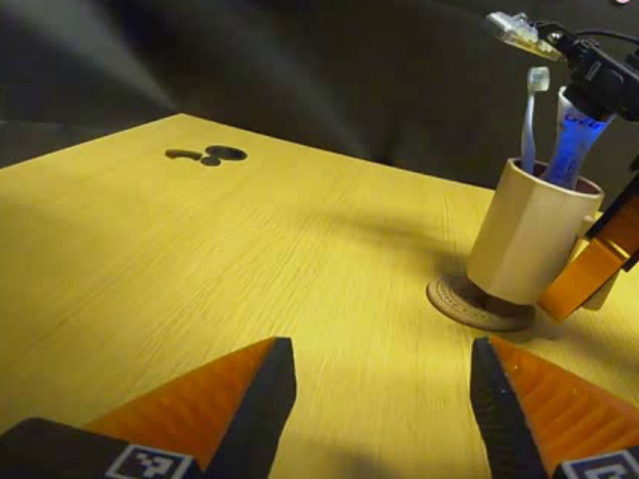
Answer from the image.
Please estimate how far the spot at pixel <537, 14> lies from the spot at pixel <121, 112>. (Unit: inches) A rough figure will do.
About 25 inches.

the spot at pixel <47, 59> vs the spot at pixel <262, 301>, which is further away
The spot at pixel <47, 59>.

The spot at pixel <47, 59> is how far from the spot at pixel <121, 372>, in inches? A rough figure will do.
About 24 inches.

How much distance separates the camera from the spot at pixel <537, 14>, in inches? A rough figure will do.
About 20 inches.

